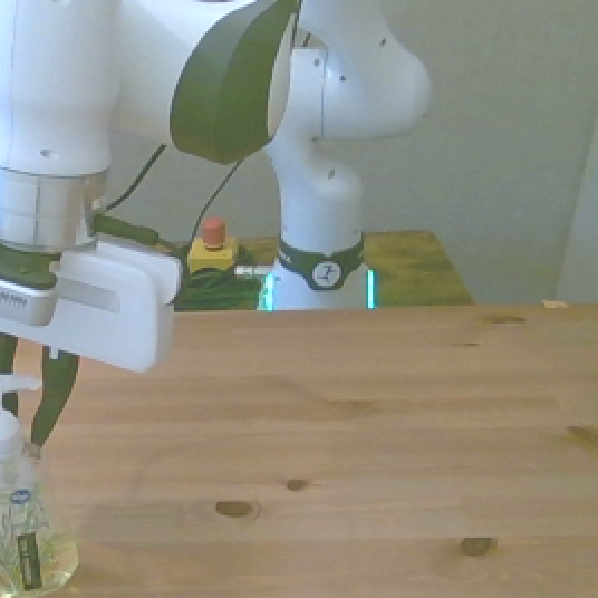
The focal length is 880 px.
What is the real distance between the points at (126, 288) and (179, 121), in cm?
11.2
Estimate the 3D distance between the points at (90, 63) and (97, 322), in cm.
16.2
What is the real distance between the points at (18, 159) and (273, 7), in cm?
19.2
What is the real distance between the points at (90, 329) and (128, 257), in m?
0.056
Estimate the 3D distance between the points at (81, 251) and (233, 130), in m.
0.122
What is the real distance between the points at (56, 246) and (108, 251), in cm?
3.4
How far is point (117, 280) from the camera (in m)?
0.557
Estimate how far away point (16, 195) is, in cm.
52.6
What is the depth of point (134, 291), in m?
0.556
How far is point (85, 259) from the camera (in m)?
0.558
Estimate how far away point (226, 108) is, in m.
0.543
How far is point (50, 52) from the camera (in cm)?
48.6
